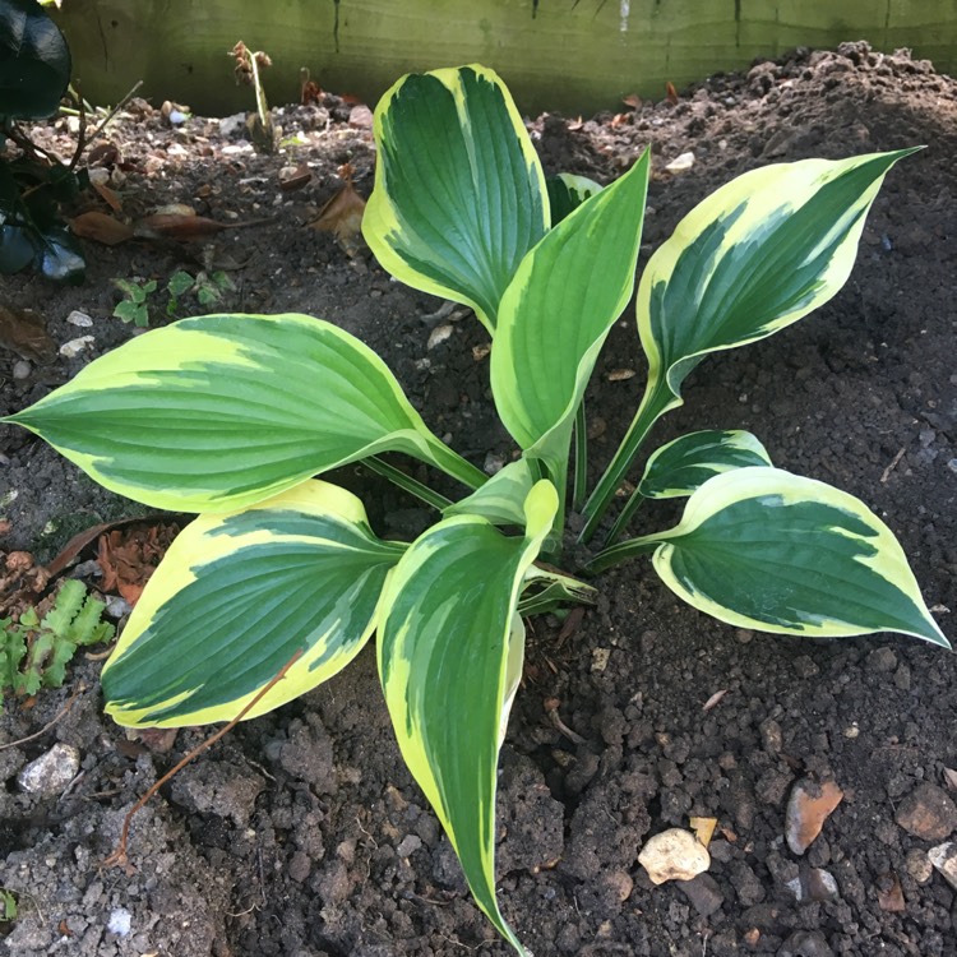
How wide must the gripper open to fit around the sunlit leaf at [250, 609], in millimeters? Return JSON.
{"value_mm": 95}
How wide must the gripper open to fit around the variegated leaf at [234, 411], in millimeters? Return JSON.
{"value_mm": 90}
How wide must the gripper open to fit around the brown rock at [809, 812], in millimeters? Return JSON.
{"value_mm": 20}
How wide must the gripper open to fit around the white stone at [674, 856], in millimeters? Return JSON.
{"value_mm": 24}
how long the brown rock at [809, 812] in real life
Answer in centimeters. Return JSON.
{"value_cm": 3.5}
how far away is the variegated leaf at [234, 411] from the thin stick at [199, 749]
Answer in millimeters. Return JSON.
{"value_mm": 157}
